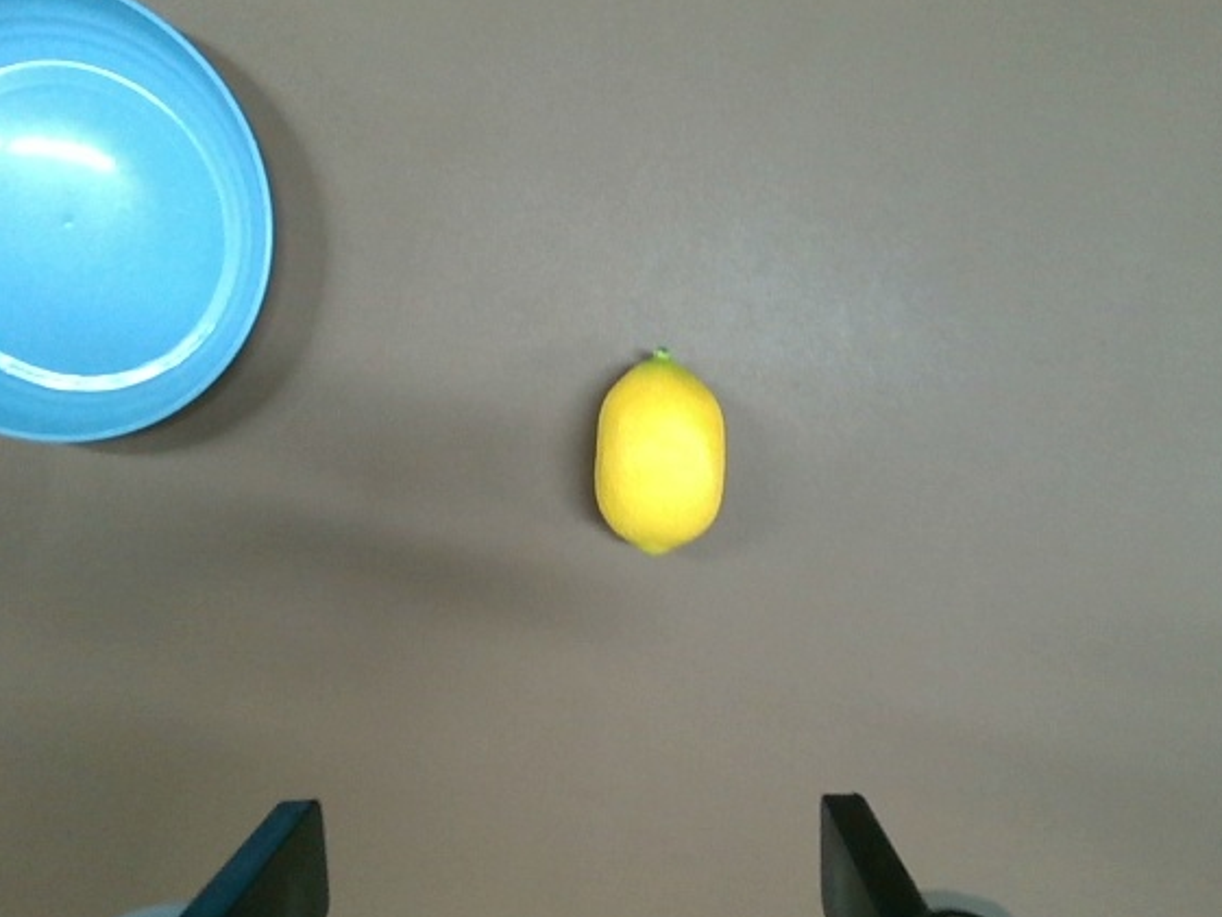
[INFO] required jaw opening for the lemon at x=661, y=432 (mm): 55
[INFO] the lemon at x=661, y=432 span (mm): 93
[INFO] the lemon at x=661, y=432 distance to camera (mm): 361
